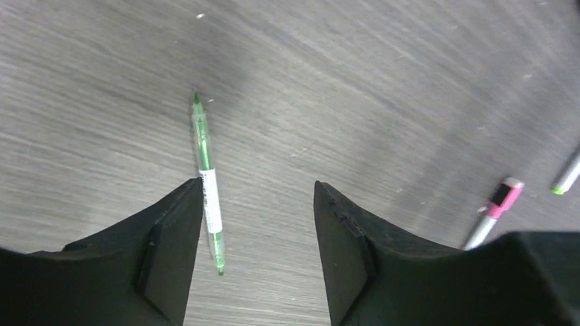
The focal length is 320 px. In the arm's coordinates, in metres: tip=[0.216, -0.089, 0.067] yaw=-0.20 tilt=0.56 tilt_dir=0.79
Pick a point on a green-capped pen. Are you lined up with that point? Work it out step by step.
Green-capped pen: at (202, 137)
Where the gripper would land: (228, 141)
Error right in the image ≈ -0.015 m
Error up in the image ≈ 0.005 m
Image right, in the arm's axes = (cos(yaw), sin(yaw)) = (cos(-0.20), sin(-0.20)) = (0.980, -0.199)
Image up, in the arm's axes = (-sin(yaw), cos(yaw)) = (0.199, 0.980)
Move = error right · image right + error up · image up = -0.015 · (0.980, -0.199) + 0.005 · (0.199, 0.980) = (-0.014, 0.008) m
Target = tip + move = (0.216, -0.089) + (-0.014, 0.008) = (0.202, -0.081) m
Distance to move = √((-0.014)² + 0.008²) = 0.016 m
Lined up (within 0.02 m)? 0.016 < 0.02, so yes
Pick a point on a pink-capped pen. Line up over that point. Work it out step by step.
Pink-capped pen: at (508, 191)
Where the gripper would land: (228, 141)
Error right in the image ≈ 0.259 m
Error up in the image ≈ -0.080 m
Image right, in the arm's axes = (cos(yaw), sin(yaw)) = (cos(-0.20), sin(-0.20)) = (0.980, -0.199)
Image up, in the arm's axes = (-sin(yaw), cos(yaw)) = (0.199, 0.980)
Move = error right · image right + error up · image up = 0.259 · (0.980, -0.199) + (-0.080) · (0.199, 0.980) = (0.238, -0.130) m
Target = tip + move = (0.216, -0.089) + (0.238, -0.130) = (0.454, -0.219) m
Distance to move = √(0.238² + (-0.130)²) = 0.271 m
Lined up to begin with (within 0.02 m)? 0.271 ≥ 0.02, so no
